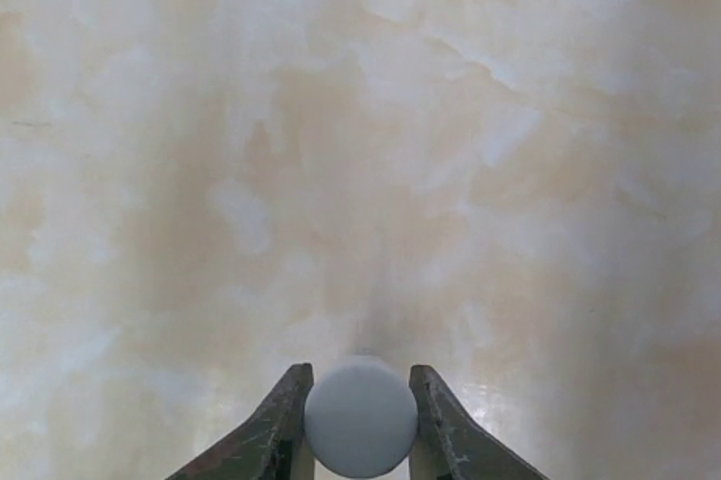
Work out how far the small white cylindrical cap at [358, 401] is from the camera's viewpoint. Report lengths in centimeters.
11.2 cm

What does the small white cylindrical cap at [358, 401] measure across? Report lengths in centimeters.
1.9 cm

